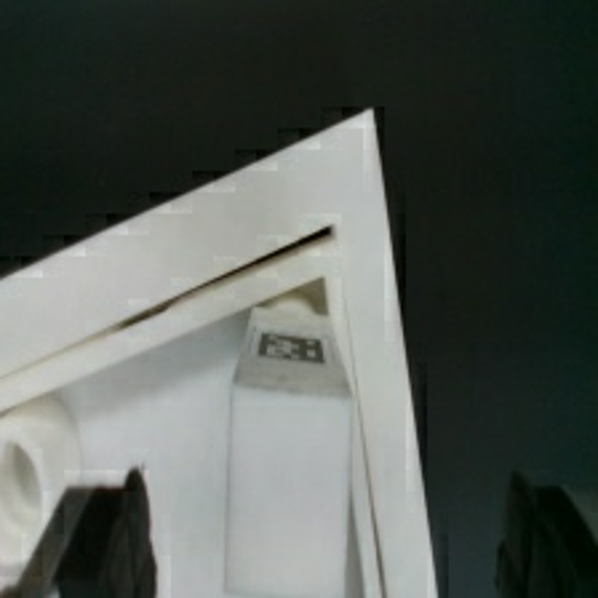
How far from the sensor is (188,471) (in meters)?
0.19

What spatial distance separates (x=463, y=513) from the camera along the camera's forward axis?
0.20 meters

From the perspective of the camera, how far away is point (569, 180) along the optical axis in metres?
0.19

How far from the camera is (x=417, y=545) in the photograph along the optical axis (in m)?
0.17

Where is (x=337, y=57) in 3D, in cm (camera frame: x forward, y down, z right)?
(18.6, -5.9, 1.5)

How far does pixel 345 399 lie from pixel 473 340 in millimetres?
116

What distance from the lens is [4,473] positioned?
178 mm

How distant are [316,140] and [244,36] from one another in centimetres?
4.9

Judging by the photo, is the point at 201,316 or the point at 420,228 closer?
the point at 201,316

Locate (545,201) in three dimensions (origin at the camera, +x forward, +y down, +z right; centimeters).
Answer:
(19.2, -2.4, 11.0)

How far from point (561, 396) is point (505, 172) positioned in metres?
0.07

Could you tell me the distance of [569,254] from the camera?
19.4 cm

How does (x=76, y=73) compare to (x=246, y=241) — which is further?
(x=76, y=73)

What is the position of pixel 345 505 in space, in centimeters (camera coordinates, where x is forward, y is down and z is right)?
(10.4, 2.9, 1.0)

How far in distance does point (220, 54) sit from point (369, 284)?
0.283ft

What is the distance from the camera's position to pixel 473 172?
190 millimetres

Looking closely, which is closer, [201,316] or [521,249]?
[201,316]

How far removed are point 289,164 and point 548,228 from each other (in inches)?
4.80

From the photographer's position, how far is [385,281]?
6.46 inches

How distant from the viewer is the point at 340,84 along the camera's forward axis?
0.19 m
